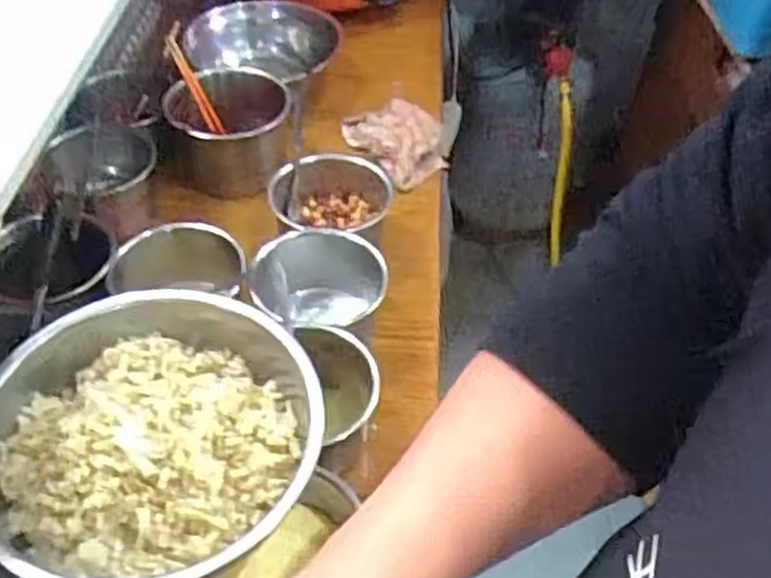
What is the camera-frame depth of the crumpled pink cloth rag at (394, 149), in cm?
102.2
